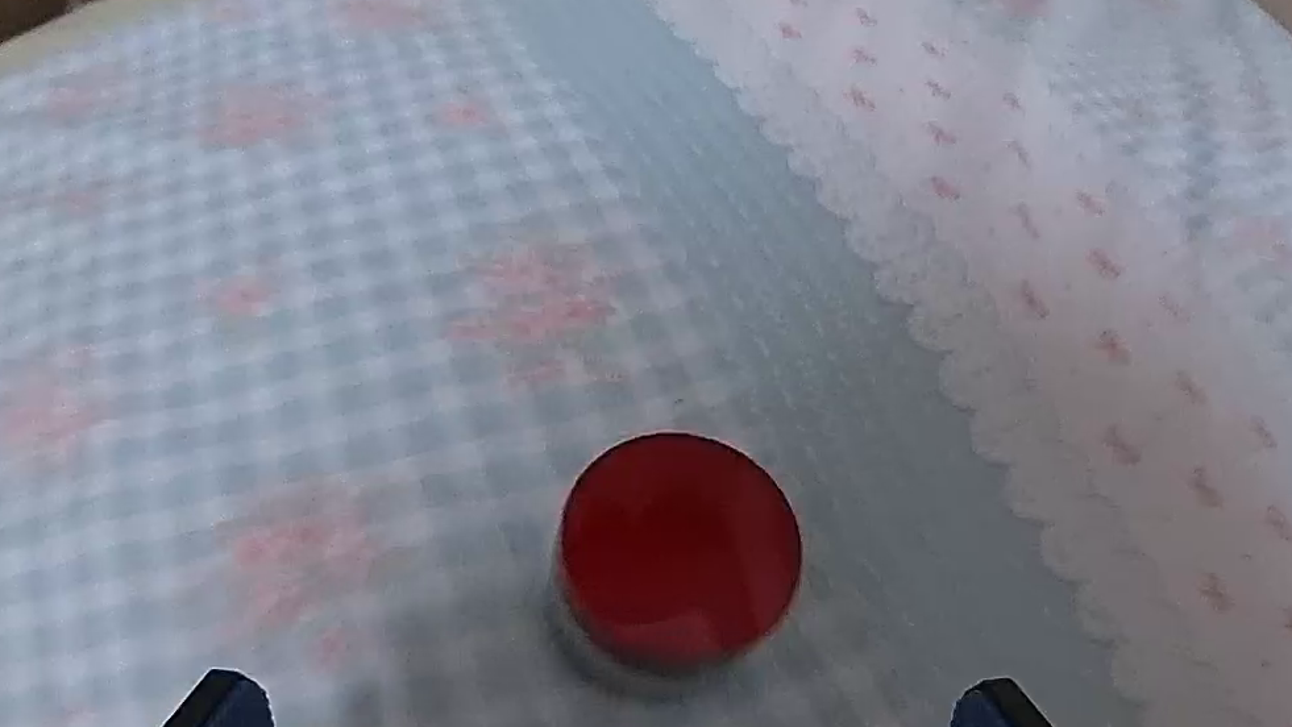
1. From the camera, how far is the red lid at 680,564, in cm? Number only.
17.2
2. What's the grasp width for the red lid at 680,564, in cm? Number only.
5.4
